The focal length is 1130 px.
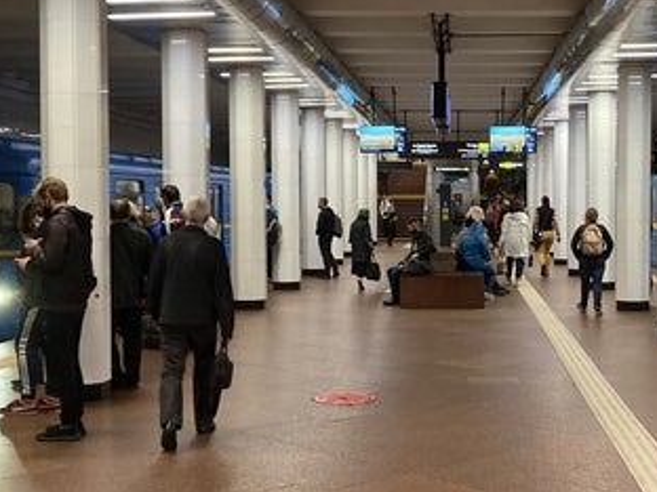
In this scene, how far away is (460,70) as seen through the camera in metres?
21.8

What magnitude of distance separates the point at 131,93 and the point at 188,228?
62.3 feet

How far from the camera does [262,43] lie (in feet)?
45.4

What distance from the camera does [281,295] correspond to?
18.8 m

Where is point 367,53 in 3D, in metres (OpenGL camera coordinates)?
(0.68, 3.33, -19.49)

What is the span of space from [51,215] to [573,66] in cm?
972

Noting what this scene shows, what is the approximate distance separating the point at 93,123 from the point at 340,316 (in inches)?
269

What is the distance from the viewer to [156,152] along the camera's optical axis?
36.2 meters

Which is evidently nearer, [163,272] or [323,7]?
[163,272]

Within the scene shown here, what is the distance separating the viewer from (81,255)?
7515 millimetres

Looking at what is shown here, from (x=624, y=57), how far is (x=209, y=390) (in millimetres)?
8782

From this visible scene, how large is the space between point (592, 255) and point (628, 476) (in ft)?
29.8

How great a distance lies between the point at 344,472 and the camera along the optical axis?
21.3 ft

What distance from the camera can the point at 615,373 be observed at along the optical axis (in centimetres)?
999

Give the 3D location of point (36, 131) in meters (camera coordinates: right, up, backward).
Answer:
(-6.26, 2.48, -25.12)

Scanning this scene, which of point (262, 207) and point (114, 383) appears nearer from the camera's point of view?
point (114, 383)

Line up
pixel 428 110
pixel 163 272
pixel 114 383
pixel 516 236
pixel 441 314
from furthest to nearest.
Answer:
pixel 428 110
pixel 516 236
pixel 441 314
pixel 114 383
pixel 163 272

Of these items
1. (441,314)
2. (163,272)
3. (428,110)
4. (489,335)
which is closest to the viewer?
(163,272)

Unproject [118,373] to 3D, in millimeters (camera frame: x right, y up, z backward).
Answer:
(-1736, -1064, -9643)

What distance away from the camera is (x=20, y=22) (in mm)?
15456

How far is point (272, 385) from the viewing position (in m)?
9.55

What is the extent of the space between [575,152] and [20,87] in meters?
11.3

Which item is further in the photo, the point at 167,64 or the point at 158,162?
the point at 158,162
